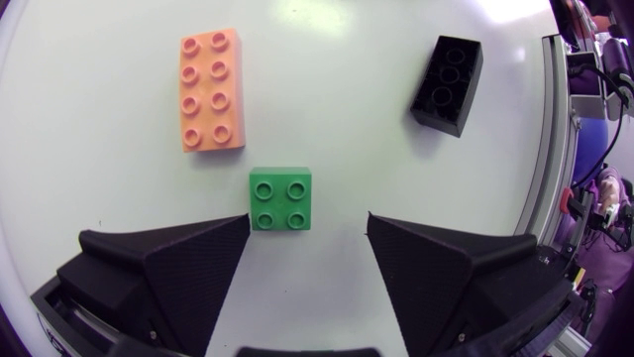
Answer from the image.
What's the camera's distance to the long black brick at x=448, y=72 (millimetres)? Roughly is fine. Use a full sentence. Along the camera's viewing axis, the long black brick at x=448, y=72 is 110 millimetres out.
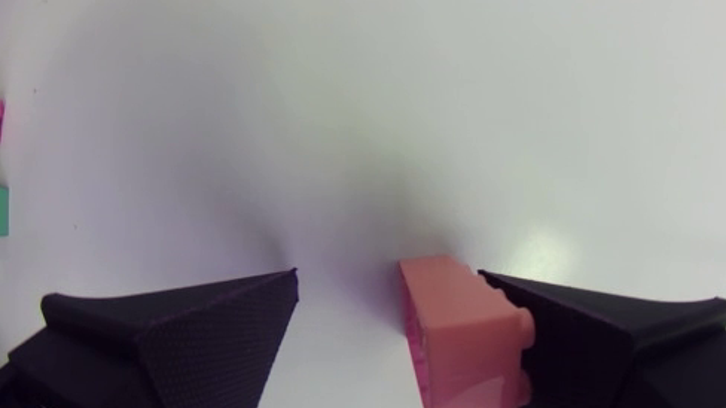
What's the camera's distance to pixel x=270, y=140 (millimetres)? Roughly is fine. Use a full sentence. Along the camera's viewing axis, pixel x=270, y=140 is 120 millimetres out.
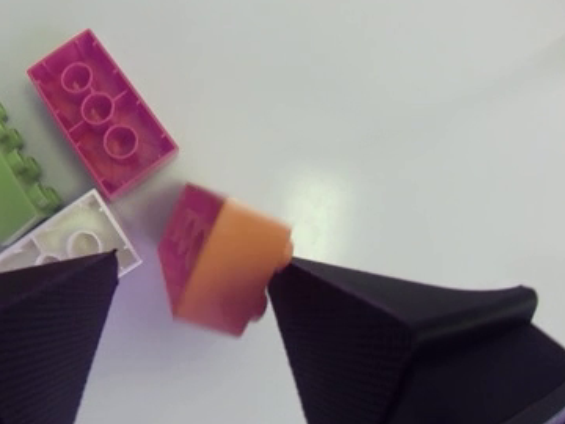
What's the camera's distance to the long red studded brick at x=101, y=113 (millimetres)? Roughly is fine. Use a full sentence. Along the camera's viewing axis, the long red studded brick at x=101, y=113 is 120 millimetres out.
